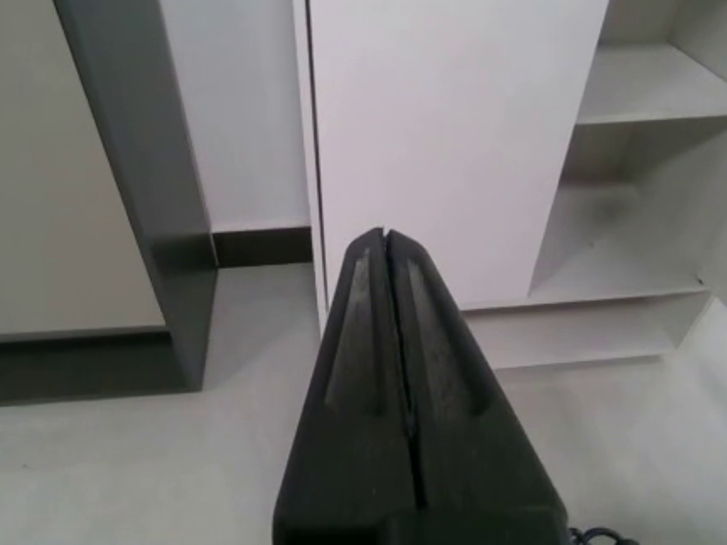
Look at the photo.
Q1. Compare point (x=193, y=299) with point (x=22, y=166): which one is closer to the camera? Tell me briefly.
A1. Point (x=22, y=166), by the look of it.

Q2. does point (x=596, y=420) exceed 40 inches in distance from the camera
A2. No.

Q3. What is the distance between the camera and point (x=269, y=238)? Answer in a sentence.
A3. That's 25.4 inches.

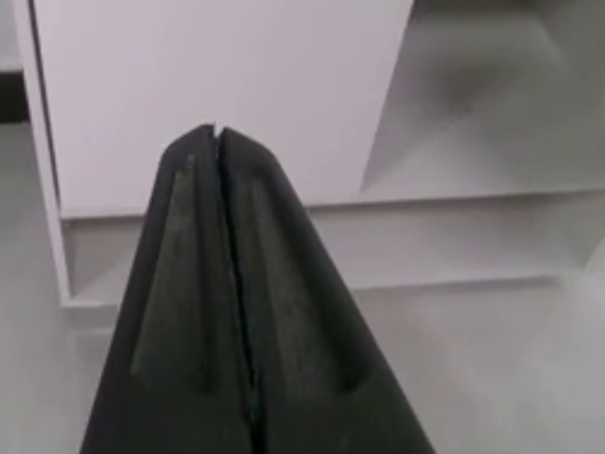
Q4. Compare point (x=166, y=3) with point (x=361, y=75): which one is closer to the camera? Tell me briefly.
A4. Point (x=166, y=3), by the look of it.

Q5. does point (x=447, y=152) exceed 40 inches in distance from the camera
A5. No.

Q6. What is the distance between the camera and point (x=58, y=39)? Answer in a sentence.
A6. That's 13.7 inches.

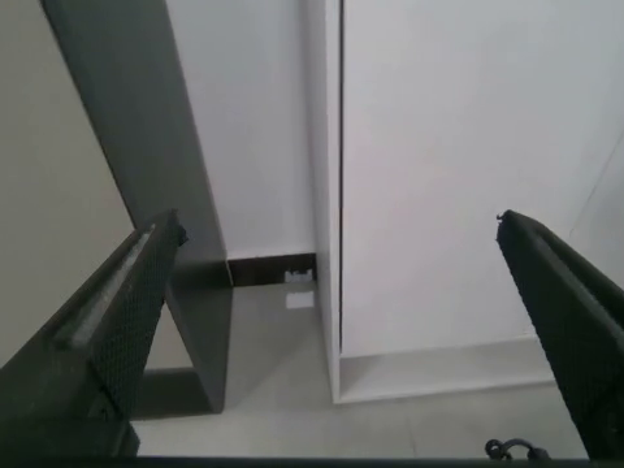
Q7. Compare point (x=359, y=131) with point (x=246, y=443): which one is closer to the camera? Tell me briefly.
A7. Point (x=359, y=131), by the look of it.

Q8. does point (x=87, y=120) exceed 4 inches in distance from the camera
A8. Yes.

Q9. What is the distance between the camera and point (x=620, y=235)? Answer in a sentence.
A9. That's 12.9 inches.

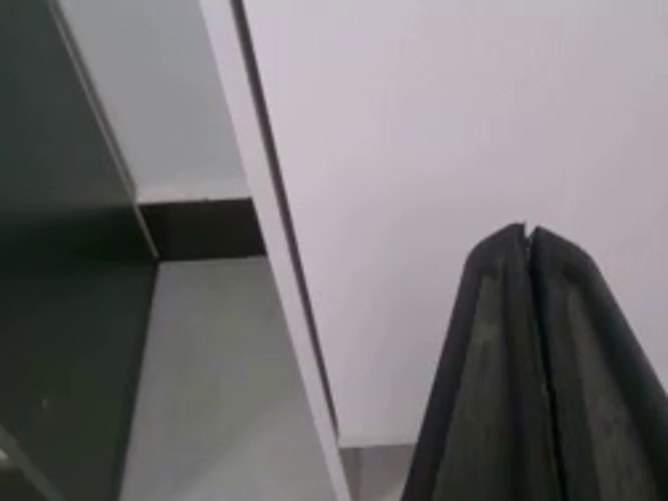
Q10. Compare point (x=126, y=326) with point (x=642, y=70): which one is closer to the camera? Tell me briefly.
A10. Point (x=642, y=70), by the look of it.

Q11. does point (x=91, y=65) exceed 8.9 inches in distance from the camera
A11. Yes.

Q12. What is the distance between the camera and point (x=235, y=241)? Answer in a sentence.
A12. That's 21.8 inches.

